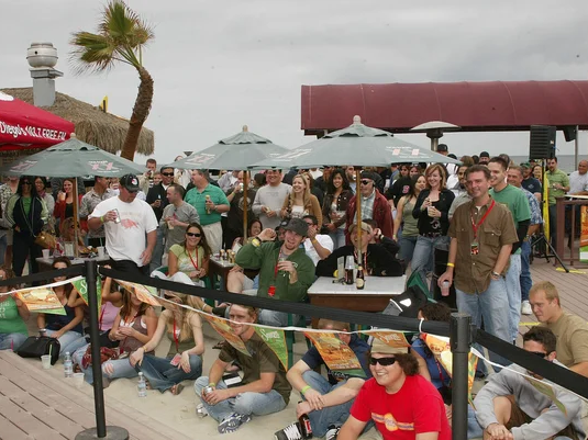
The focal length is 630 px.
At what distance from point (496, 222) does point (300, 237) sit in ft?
6.08

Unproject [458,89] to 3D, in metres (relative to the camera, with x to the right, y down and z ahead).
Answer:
(5.48, -4.35, 21.16)

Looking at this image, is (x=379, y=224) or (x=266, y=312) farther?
(x=379, y=224)

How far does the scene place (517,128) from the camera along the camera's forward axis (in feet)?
69.7

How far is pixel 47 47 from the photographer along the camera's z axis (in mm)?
14106

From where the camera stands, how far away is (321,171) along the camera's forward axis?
1366 centimetres

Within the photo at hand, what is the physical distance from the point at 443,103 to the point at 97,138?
36.2 feet

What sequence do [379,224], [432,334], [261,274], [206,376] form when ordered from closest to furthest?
[432,334] → [206,376] → [261,274] → [379,224]

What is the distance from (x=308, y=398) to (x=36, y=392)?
85.5 inches

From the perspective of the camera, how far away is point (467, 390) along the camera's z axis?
92.8 inches

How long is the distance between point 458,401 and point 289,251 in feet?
13.1

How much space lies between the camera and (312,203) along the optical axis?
26.1 ft

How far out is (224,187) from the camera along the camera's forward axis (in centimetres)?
1343

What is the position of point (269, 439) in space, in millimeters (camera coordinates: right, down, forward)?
(-176, 1602, 4611)

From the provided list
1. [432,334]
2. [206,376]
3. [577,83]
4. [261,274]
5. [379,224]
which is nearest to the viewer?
[432,334]

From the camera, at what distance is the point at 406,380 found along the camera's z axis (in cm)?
350

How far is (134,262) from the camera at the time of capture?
7.30m

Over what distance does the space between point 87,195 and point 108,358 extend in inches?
158

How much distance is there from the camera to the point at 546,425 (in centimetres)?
378

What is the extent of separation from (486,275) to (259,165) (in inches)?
120

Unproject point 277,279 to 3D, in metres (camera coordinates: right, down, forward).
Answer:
(-0.16, 0.58, 6.19)

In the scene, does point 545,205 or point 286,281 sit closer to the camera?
point 286,281

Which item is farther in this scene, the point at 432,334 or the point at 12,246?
the point at 12,246
